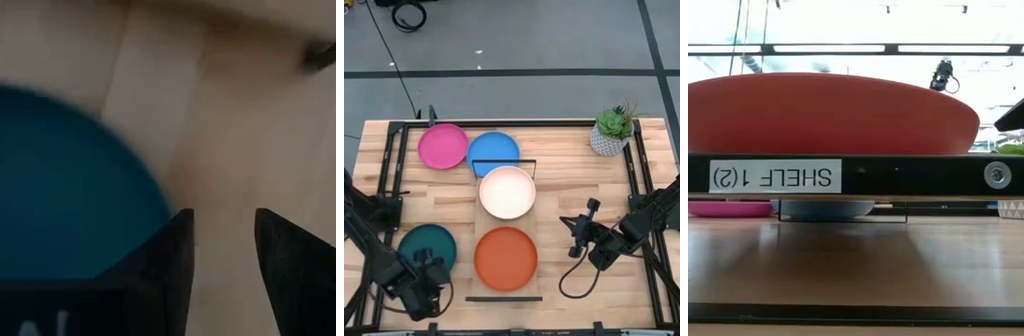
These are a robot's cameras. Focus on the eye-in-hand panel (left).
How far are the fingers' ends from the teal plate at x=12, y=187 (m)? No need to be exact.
roughly 0.13 metres
